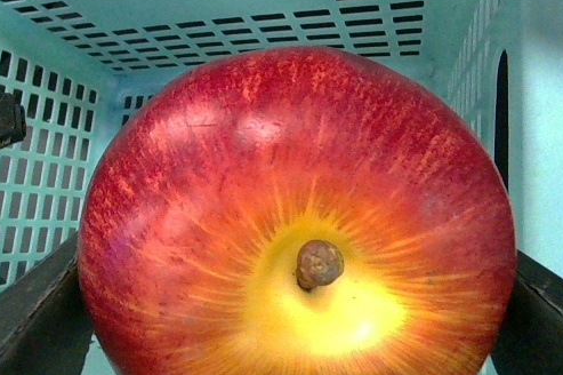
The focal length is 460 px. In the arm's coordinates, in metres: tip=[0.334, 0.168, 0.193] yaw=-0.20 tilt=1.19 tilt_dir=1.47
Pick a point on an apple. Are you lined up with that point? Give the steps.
Apple: pixel (299, 210)
Spot straight below the gripper: (282, 236)
Offset right in the image: about 0.007 m
Offset up in the image: about -0.012 m (measured parallel to the ground, though from here the point appears above the landing spot)
Image right, in the arm's axes = (cos(yaw), sin(yaw)) = (cos(-0.20), sin(-0.20)) = (0.980, -0.199)
Image up, in the arm's axes = (-sin(yaw), cos(yaw)) = (0.199, 0.980)
Move = offset right * image right + offset up * image up = 0.007 * (0.980, -0.199) + (-0.012) * (0.199, 0.980) = (0.004, -0.013) m
Target = tip + move = (0.334, 0.168) + (0.004, -0.013) = (0.338, 0.155) m
Distance to move = sqrt(0.004^2 + (-0.013)^2) = 0.014 m
Lined up (within 0.02 m)? 0.014 < 0.02, so yes
